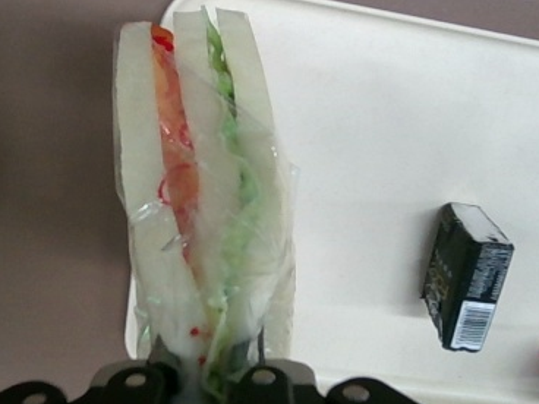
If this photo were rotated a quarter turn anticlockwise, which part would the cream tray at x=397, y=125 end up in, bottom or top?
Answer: Top
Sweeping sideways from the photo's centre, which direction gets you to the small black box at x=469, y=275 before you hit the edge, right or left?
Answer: Right
